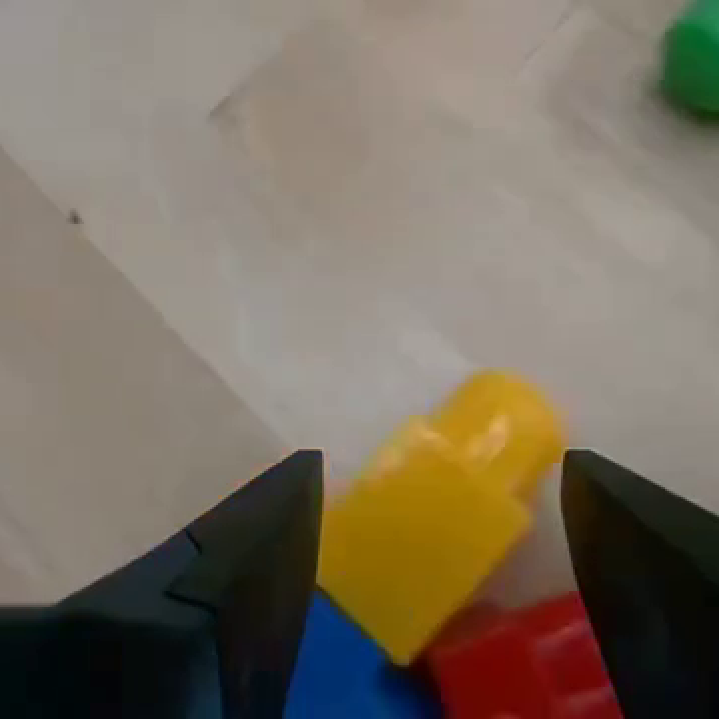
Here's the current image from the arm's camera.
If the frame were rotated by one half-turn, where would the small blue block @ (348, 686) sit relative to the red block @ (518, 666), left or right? right
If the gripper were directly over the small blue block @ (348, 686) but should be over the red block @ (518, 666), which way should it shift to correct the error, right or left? right
